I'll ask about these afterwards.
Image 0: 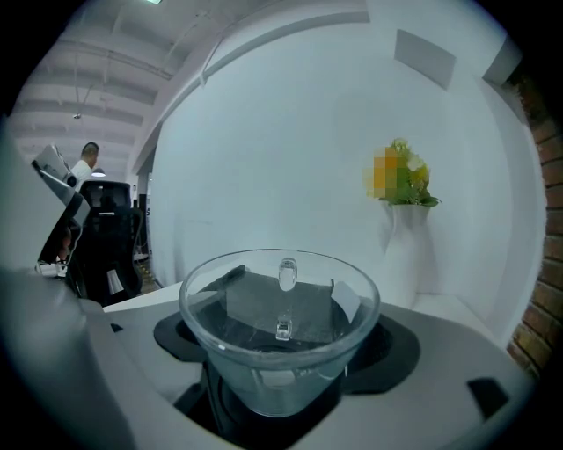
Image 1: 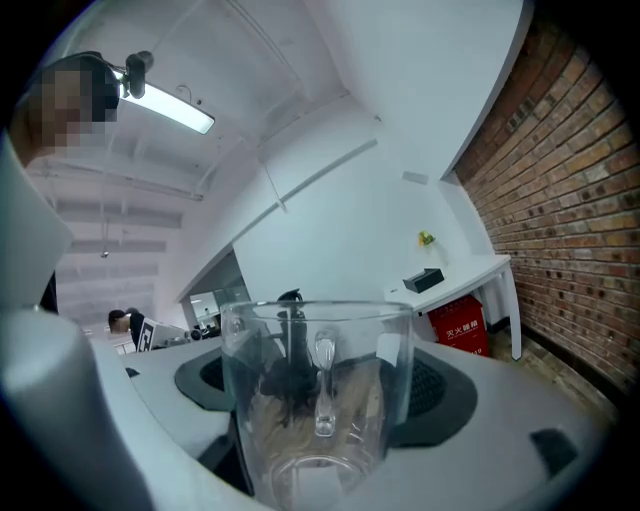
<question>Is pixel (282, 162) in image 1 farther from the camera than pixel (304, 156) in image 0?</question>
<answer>yes</answer>
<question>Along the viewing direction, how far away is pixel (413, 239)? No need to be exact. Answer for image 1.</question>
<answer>120 centimetres</answer>
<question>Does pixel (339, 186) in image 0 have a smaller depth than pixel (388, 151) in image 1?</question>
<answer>yes</answer>
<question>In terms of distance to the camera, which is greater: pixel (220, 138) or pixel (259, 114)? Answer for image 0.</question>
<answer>pixel (220, 138)</answer>
